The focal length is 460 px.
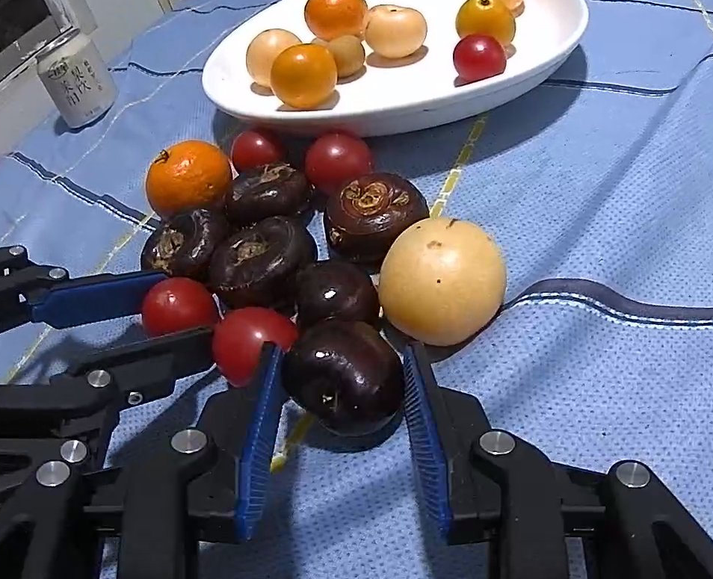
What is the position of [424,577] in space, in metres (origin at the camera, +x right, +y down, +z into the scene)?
(0.019, 0.078, 0.106)

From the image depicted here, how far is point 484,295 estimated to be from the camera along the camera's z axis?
135mm

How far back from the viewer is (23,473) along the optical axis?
3.21 inches

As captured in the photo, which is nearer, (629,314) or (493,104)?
(629,314)

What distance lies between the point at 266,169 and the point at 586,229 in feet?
0.465

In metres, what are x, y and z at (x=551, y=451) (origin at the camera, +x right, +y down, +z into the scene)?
(0.056, 0.048, 0.120)

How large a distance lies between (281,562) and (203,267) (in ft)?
0.392

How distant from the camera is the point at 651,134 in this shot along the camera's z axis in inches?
6.63

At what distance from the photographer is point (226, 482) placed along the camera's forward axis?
7.4 centimetres

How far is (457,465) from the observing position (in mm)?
79

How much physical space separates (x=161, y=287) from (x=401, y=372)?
97 millimetres

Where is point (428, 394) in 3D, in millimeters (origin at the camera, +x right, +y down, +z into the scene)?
(16, 23, 100)

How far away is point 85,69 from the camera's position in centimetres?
34.2

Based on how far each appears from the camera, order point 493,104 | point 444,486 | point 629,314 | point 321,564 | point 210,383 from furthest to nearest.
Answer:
point 493,104 → point 210,383 → point 629,314 → point 321,564 → point 444,486

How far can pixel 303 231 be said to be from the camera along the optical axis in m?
0.175

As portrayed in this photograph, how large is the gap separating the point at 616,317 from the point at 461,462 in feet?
0.299

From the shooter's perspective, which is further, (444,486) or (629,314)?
(629,314)

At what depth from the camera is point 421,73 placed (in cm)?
25.1

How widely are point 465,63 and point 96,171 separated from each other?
27.3 cm

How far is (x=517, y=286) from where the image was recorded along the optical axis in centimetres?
15.6

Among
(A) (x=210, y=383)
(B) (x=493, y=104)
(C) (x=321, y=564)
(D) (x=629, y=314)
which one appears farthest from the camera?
(B) (x=493, y=104)

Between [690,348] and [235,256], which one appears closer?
[690,348]

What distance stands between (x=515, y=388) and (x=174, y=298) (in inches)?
4.73
